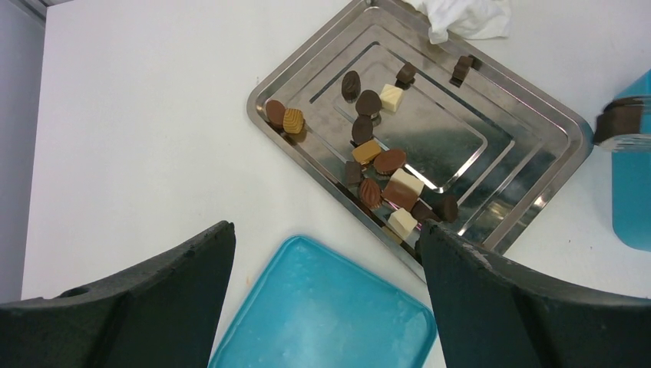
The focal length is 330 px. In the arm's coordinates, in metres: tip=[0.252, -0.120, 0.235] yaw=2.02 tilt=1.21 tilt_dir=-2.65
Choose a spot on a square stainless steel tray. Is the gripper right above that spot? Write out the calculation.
Square stainless steel tray: pixel (491, 138)
Where the gripper would land: (354, 267)
Offset right in the picture ≈ 0.164 m
Offset up in the picture ≈ 0.142 m
Picture right, in the arm's axes = (cos(yaw), sin(yaw)) = (cos(2.02), sin(2.02)) = (-0.434, 0.901)
Picture up, in the arm's axes = (-sin(yaw), cos(yaw)) = (-0.901, -0.434)
Move = offset right × picture right + offset up × picture up = 0.164 × (-0.434, 0.901) + 0.142 × (-0.901, -0.434) = (-0.199, 0.086) m
Target = tip + move = (0.252, -0.120) + (-0.199, 0.086) = (0.053, -0.034) m
Distance to move = √((-0.199)² + 0.086²) = 0.217 m
Lined up (within 0.02 m)? 0.217 ≥ 0.02, so no
